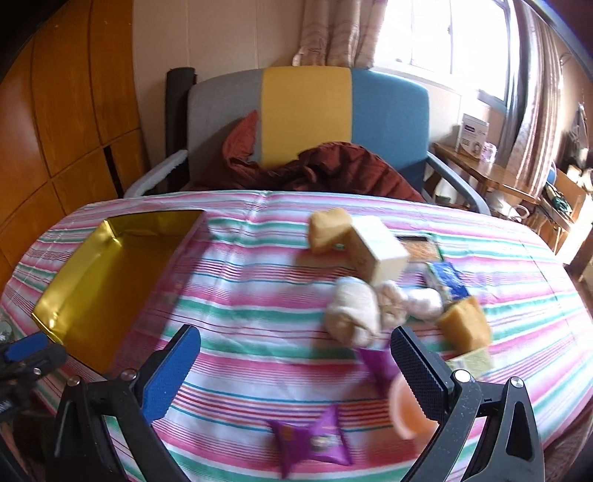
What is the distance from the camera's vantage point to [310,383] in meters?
0.194

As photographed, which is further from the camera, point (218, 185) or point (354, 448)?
point (218, 185)

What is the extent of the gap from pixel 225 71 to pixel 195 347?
52.42 inches

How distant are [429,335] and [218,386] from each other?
244 mm

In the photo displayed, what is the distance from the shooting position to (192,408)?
16.9 cm

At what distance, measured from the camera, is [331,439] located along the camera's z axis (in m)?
0.127

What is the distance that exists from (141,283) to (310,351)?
267 millimetres

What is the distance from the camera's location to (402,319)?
228 millimetres

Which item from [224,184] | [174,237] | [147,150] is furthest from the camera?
[147,150]

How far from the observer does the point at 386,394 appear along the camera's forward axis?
0.591 feet

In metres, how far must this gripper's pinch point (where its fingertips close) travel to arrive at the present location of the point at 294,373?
0.104

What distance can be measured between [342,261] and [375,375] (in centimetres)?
17.1

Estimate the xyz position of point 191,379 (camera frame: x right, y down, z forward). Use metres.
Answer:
(-0.105, 0.122, 0.191)

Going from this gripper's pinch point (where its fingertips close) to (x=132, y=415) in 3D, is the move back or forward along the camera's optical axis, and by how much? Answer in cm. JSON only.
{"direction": "back", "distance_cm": 8.8}

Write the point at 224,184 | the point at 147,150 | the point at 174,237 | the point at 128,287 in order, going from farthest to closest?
the point at 147,150 > the point at 224,184 > the point at 174,237 > the point at 128,287

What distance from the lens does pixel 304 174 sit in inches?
25.73

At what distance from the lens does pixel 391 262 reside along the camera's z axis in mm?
261

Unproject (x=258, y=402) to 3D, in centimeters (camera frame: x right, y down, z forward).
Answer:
(-3.3, 13.2, 17.7)

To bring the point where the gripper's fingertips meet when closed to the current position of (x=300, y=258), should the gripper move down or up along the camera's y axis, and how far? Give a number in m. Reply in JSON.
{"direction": "up", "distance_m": 0.037}

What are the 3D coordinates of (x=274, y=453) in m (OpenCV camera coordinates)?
(-0.017, 0.165, 0.141)

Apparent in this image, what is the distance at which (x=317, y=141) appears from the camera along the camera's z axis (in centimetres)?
86.5

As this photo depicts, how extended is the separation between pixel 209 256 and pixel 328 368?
0.232 meters

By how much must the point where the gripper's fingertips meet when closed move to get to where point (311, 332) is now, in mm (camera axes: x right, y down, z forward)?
(17, 43, 107)

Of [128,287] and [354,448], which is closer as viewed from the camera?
[354,448]

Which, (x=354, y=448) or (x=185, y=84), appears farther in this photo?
(x=185, y=84)

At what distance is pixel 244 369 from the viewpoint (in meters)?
0.204

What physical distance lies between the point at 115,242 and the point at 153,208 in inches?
5.07
